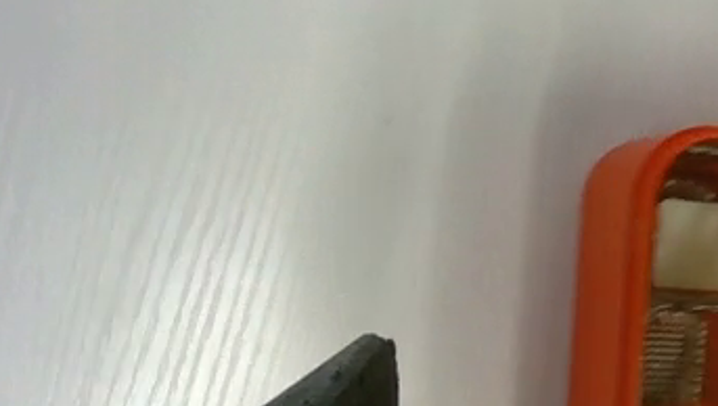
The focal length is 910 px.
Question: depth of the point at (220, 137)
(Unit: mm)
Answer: 280

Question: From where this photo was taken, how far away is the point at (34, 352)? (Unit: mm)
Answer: 278

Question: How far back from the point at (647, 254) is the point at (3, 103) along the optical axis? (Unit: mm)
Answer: 50

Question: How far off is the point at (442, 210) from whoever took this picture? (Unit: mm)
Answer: 281

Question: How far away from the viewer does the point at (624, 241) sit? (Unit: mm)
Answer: 233

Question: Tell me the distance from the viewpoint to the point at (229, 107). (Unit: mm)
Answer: 281

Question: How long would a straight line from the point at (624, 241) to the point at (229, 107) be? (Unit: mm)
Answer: 122

